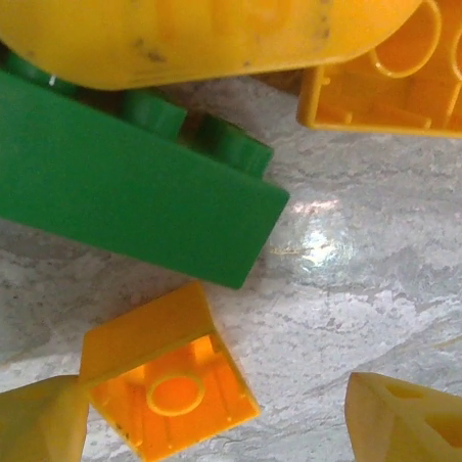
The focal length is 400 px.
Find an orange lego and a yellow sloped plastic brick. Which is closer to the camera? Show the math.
Orange lego: pixel (159, 373), depth ≈ 9.1 cm
Yellow sloped plastic brick: pixel (109, 45), depth ≈ 4.9 cm
Compare the depths: 4.9 < 9.1
Answer: yellow sloped plastic brick
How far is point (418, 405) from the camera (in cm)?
7.2
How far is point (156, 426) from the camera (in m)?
0.10
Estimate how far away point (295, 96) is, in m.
0.09
